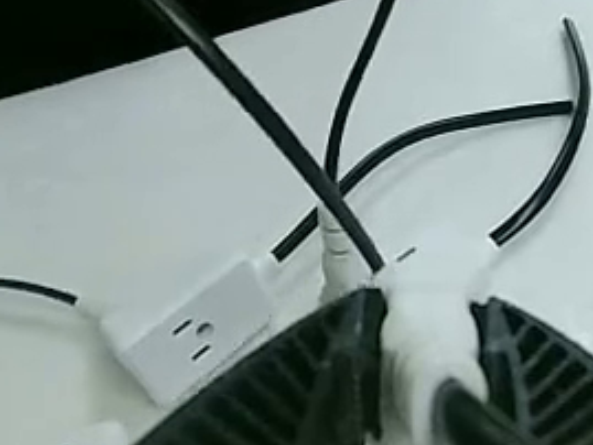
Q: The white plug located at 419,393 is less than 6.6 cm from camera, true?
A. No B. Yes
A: A.
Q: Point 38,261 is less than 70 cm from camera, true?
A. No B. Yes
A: B.
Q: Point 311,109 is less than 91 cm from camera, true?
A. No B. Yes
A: B.
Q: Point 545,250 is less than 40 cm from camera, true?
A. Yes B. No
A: A.
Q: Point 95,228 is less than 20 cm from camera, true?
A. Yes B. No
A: B.
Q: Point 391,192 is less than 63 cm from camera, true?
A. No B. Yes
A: B.
